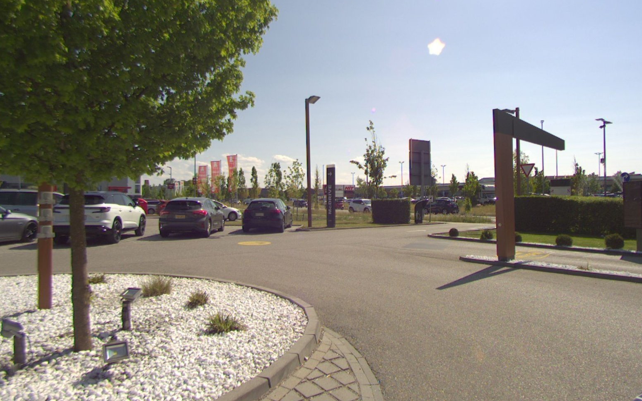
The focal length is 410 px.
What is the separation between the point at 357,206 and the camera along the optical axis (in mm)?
44155

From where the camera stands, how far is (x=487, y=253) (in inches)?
433

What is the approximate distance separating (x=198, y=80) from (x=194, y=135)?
0.72m

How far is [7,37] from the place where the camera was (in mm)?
2117

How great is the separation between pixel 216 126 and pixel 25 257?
8787 millimetres

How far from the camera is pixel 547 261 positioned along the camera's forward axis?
31.8 feet

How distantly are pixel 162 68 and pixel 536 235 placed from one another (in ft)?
51.3

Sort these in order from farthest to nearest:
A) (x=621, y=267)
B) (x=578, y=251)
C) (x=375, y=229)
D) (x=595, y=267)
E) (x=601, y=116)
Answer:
(x=601, y=116) > (x=375, y=229) > (x=578, y=251) > (x=621, y=267) > (x=595, y=267)

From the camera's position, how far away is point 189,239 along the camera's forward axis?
1410 centimetres

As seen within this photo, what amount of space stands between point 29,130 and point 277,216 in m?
14.3

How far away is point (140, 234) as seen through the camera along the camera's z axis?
15.6 m

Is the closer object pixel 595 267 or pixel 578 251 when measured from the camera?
pixel 595 267

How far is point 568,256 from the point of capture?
10595 mm

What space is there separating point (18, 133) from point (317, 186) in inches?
1692

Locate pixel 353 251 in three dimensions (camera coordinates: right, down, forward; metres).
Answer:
(0.88, 1.31, 10.99)

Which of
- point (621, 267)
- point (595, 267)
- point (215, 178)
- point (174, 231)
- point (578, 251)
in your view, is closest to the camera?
point (595, 267)

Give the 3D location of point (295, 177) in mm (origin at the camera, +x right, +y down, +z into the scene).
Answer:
(-1976, -1759, 32297)

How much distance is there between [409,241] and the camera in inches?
542

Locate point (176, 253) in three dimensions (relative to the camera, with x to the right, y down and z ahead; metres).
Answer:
(-3.67, 1.30, 10.48)

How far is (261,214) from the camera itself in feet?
56.4

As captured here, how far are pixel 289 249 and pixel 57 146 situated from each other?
8665 millimetres

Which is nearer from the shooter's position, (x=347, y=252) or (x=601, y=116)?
(x=347, y=252)

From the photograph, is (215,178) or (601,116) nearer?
(601,116)
